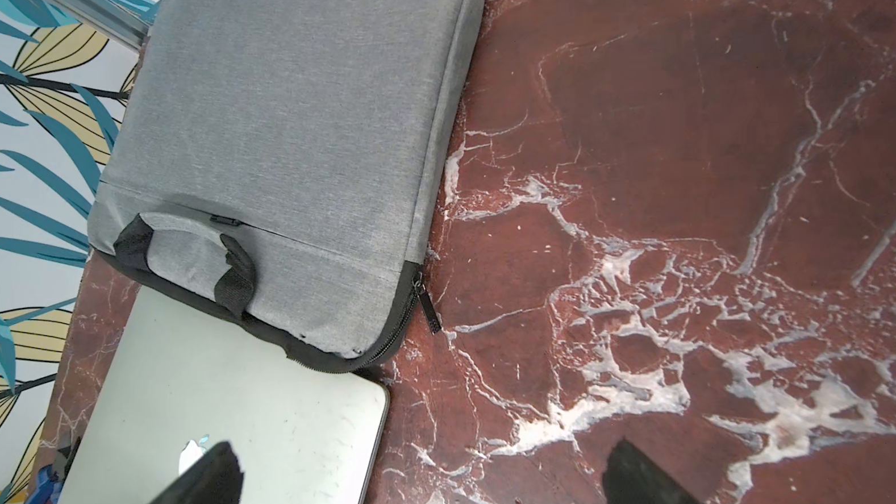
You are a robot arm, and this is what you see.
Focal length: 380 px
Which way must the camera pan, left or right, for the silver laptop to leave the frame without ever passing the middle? right
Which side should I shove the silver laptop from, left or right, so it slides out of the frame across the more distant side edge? left
